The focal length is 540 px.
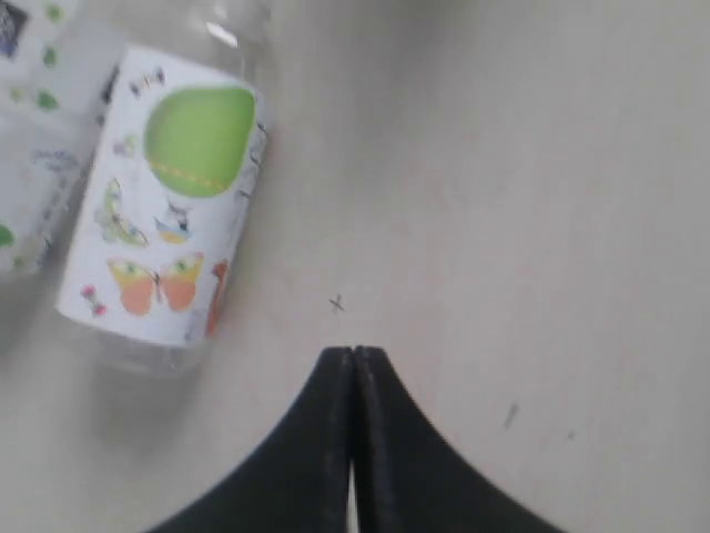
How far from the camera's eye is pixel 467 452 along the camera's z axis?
0.287m

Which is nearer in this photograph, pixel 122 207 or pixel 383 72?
pixel 122 207

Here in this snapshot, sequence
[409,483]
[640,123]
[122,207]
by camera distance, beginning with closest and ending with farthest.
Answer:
1. [409,483]
2. [122,207]
3. [640,123]

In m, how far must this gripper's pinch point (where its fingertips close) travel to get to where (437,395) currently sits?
0.180

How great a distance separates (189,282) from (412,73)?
0.155 meters

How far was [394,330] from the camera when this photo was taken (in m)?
0.287

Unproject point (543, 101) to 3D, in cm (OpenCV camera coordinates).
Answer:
(9.9, -7.3, 28.5)

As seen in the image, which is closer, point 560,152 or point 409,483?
point 409,483

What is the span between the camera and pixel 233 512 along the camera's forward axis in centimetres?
6.1

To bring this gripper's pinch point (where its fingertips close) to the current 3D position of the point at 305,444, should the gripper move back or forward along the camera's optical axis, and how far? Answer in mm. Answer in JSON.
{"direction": "back", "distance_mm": 42}

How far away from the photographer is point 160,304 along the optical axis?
0.227 meters

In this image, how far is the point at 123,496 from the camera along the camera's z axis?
0.950ft

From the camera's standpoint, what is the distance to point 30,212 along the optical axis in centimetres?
24.0

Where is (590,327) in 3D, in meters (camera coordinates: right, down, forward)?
(0.124, 0.044, 0.287)

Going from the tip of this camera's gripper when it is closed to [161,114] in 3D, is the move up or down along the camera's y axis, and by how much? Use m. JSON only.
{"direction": "up", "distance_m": 0.084}

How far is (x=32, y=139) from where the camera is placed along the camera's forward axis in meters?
0.230

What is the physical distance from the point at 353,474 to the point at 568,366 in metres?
0.213

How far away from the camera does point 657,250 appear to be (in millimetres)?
286

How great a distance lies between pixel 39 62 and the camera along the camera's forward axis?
22.5 cm

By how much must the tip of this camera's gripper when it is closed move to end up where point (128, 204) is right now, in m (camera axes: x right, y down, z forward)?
(-0.094, -0.047, 0.105)

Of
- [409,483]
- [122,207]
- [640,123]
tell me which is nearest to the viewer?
[409,483]

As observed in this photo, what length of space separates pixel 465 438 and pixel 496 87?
184 mm

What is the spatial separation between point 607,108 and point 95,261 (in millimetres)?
257

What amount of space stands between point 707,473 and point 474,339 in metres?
0.139

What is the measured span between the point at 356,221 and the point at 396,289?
4.1 centimetres

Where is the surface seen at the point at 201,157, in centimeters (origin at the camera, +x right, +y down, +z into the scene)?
(-6.3, -3.5, 22.6)
